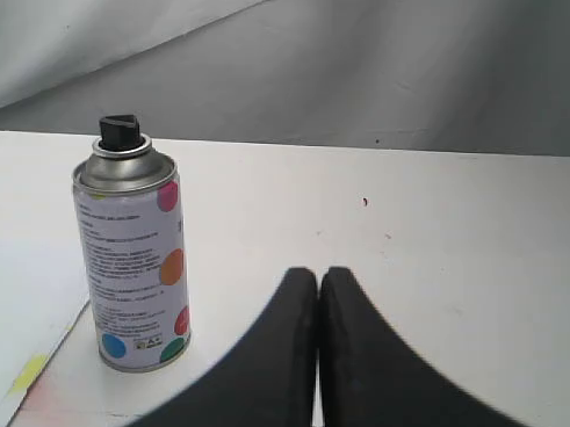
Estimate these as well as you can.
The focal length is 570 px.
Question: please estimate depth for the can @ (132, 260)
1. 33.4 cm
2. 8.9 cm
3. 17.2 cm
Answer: 1.

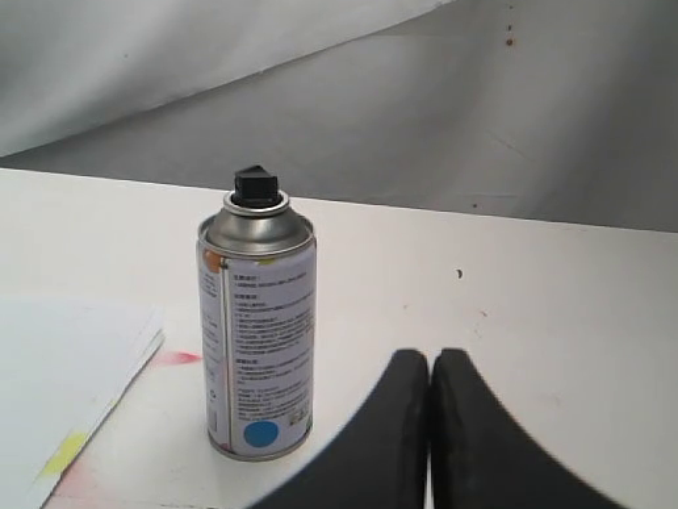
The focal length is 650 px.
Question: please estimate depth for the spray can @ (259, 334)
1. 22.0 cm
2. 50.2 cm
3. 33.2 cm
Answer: 3.

